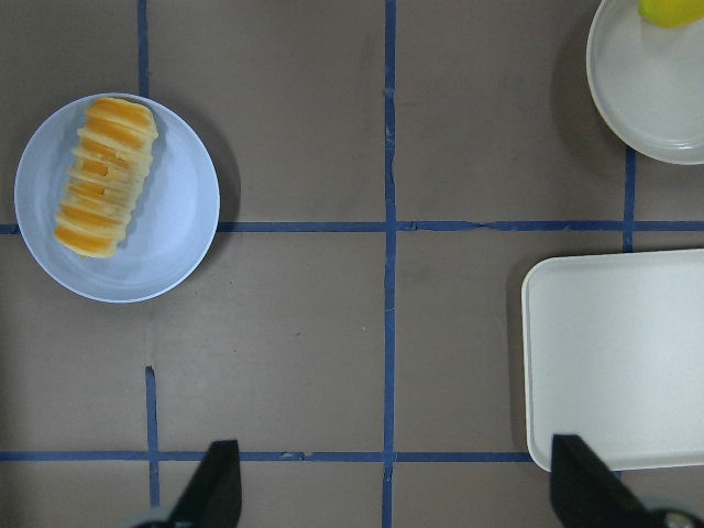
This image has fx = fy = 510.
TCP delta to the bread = Left by 23.9 cm, up by 10.8 cm, forward by 32.2 cm
